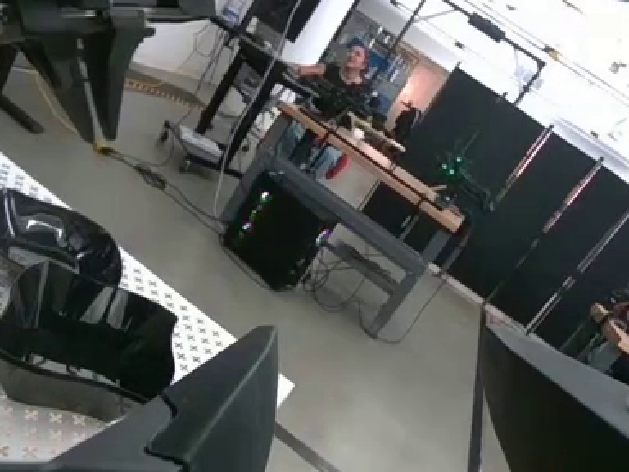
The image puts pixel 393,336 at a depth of 340 centimetres.
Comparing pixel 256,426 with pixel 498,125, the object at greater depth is pixel 498,125.
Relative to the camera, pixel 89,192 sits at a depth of 279 centimetres.
